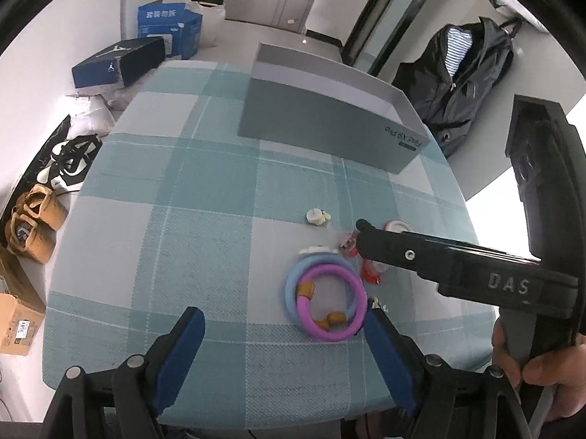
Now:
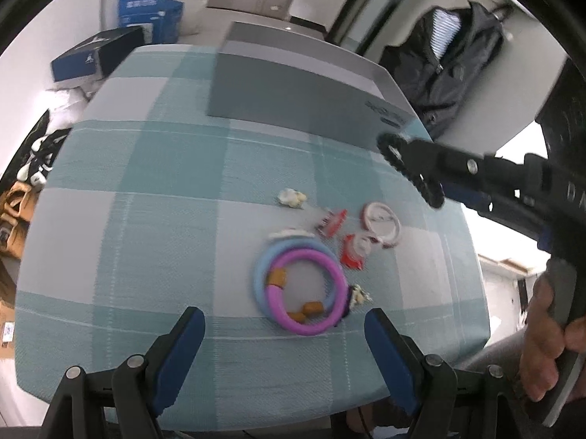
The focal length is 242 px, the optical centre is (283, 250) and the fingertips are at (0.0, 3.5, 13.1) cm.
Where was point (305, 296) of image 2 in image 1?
[330, 306]
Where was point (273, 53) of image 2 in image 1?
[299, 77]
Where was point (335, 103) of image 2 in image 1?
[357, 129]
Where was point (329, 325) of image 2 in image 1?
[350, 334]
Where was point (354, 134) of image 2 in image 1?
[374, 157]
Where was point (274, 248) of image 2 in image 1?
[302, 263]
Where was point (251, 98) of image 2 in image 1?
[280, 122]
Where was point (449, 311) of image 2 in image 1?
[458, 324]
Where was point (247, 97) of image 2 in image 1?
[277, 121]
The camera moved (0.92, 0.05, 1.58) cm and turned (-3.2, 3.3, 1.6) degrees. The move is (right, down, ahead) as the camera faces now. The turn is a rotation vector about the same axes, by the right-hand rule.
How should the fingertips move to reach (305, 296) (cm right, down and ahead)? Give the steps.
In image 1: (330, 306)
Lens distortion: small
With the camera's turn undone = (330, 306) rotated by (3.2, -3.3, -1.6) degrees = (317, 290)
Disparity in x = 317 - 305 = 12 px
Pixels from centre = 317 - 283 = 34 px
Depth = (focal length × move right - pixels from centre × move ahead) / disparity = (242 × 0.92 - 34 × 1.58) / 12 = (222.64 - 53.72) / 12 = 168.92 / 12 = 14.1 cm
Right of the camera = (x - centre x) × depth / focal length = (305 - 283) × 14.1 / 242 = 1.3 cm
Down from the camera = (y - centre y) × depth / focal length = (296 - 250) × 14.1 / 242 = 2.7 cm
From the fingertips = (right, down, depth) - fingertips = (1.3, 2.7, 14.1) - (0.0, 3.5, 13.1) = (1.3, -0.8, 1.0) cm
Between the fingers? maybe
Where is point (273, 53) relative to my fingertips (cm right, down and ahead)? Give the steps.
In image 1: (299, 77)
Lens distortion: too large to triangulate
Depth ≈ 19.6 cm
Right of the camera ≈ -1.1 cm
Down from the camera ≈ -21.2 cm
From the fingertips = (right, down, depth) - fingertips = (-1.1, -21.2, 19.6) - (0.0, 3.5, 13.1) = (-1.1, -24.7, 6.5) cm
Between the fingers? no
